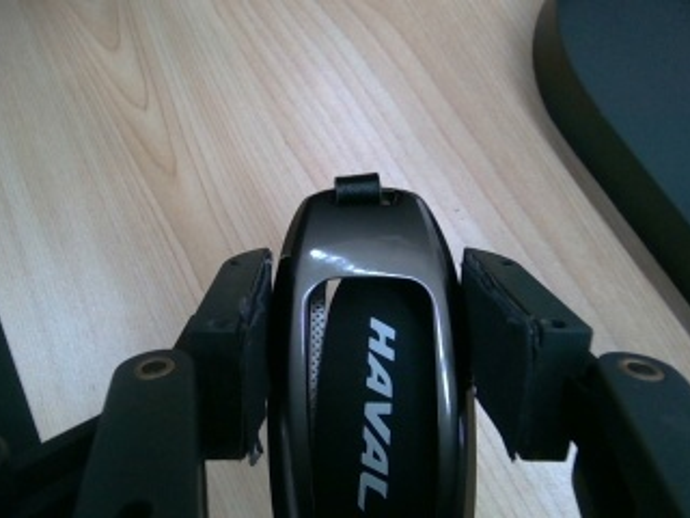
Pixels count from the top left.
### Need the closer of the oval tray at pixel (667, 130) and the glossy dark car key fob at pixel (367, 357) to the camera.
Depth-wise, of the oval tray at pixel (667, 130) and the glossy dark car key fob at pixel (367, 357), the nearer is the glossy dark car key fob.

